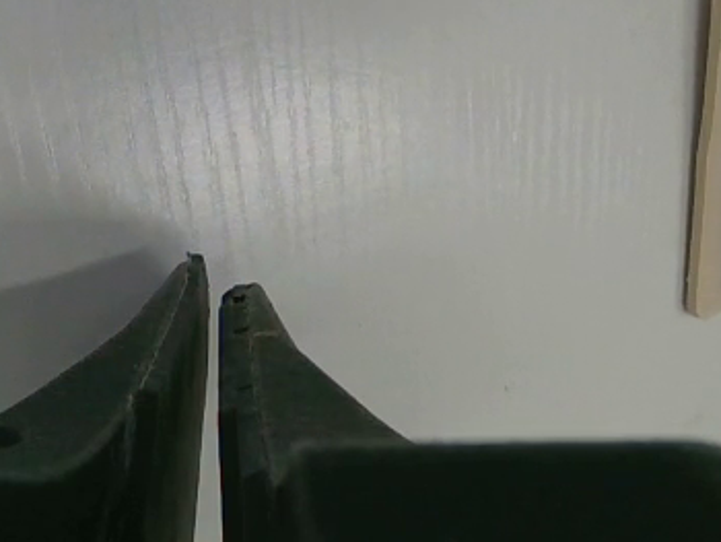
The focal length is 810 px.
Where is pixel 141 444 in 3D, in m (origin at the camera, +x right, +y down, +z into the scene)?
(-0.025, 0.020, 0.091)

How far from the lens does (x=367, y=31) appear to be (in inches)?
6.38

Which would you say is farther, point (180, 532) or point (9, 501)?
point (180, 532)

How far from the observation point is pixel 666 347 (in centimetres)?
24.8

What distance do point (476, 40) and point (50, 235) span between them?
10.0 centimetres

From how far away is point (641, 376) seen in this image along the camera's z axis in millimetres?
246

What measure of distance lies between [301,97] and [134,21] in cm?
3.7

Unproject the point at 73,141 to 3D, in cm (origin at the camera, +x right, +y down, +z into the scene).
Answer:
(-5.1, -2.3, 13.7)

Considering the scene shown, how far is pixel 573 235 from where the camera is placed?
213 millimetres

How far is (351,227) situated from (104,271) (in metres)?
0.054

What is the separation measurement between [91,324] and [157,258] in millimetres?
18

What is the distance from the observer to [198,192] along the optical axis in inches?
6.05

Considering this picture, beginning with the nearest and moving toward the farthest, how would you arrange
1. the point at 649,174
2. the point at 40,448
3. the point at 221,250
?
1. the point at 40,448
2. the point at 221,250
3. the point at 649,174

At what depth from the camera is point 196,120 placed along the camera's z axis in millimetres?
149

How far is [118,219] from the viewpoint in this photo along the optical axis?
0.147 metres

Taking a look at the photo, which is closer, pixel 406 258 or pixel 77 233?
pixel 77 233

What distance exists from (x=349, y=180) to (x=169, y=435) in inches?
2.92

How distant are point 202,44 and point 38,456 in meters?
0.094

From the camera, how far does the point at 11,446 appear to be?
0.240 ft

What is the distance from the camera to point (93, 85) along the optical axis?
0.446 feet

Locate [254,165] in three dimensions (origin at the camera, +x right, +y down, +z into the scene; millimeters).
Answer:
(-21, -21, 158)

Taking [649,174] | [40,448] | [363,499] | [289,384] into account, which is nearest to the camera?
[363,499]

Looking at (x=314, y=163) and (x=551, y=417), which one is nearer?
(x=314, y=163)
